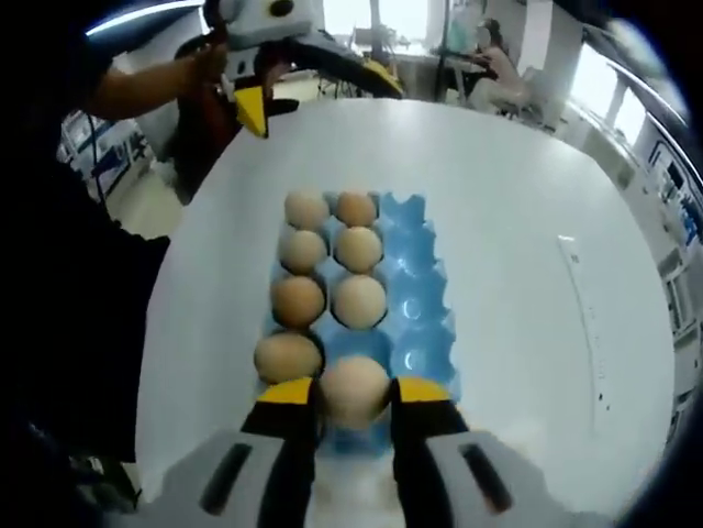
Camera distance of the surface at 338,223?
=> 21.0 cm.
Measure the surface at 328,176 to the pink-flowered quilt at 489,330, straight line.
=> Can't see any pink-flowered quilt.
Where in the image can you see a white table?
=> 516,198
